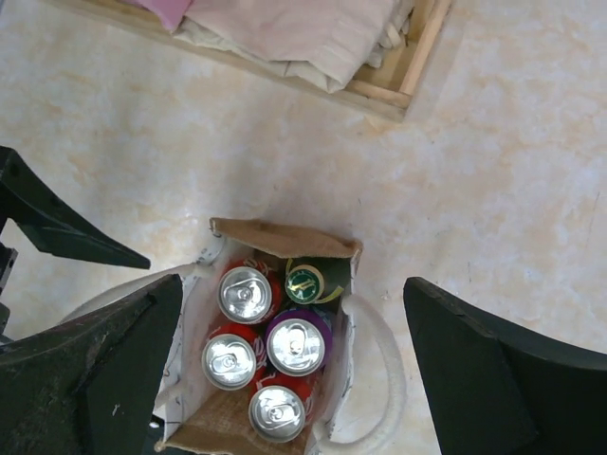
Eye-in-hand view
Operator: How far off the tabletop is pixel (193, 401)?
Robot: 11.4 cm
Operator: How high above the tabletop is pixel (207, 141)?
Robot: 0.0 cm
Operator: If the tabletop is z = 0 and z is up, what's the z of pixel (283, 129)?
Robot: 0.0 cm
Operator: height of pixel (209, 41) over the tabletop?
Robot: 6.7 cm
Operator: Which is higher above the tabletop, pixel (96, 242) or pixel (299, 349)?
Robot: pixel (96, 242)
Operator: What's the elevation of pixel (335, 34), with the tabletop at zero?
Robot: 9.5 cm
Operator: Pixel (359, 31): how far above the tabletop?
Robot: 8.6 cm
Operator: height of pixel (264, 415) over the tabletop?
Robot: 11.8 cm
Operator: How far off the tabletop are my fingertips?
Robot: 31.0 cm
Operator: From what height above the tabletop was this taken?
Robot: 45.7 cm
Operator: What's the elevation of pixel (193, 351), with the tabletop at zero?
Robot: 11.1 cm
